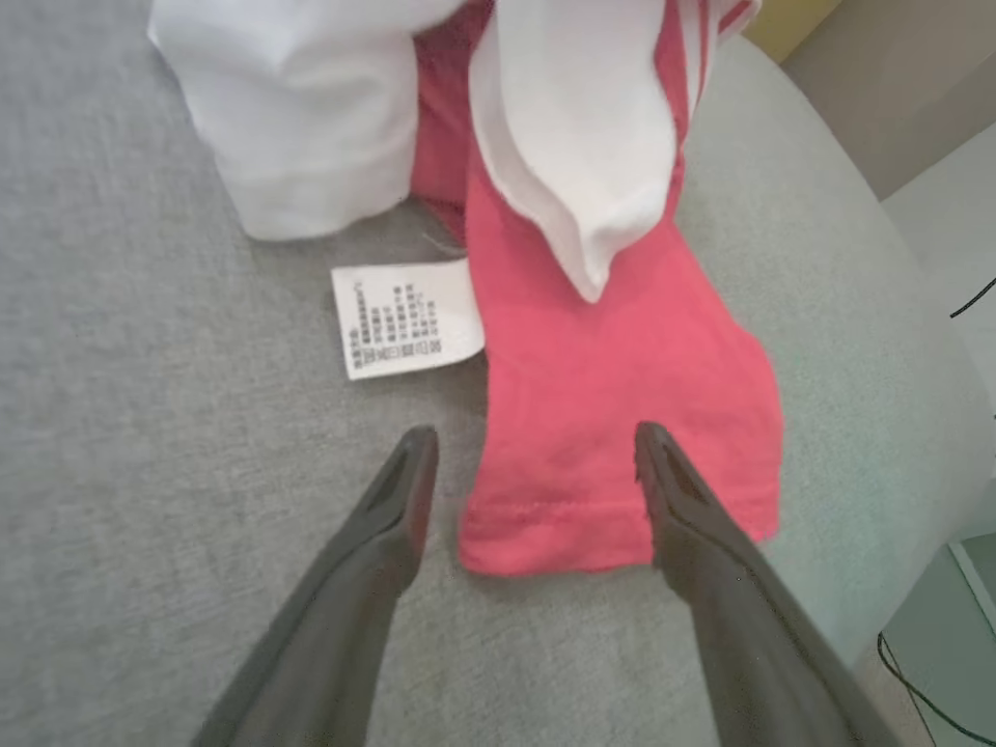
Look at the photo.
| true width of the white label (centimetres) | 3 |
| 3D distance between the red garment at (569, 361) and the white sleeve at (297, 74) (centimetres) | 9 |
| less depth (the white sleeve at (297, 74) vs the white label) | white sleeve |
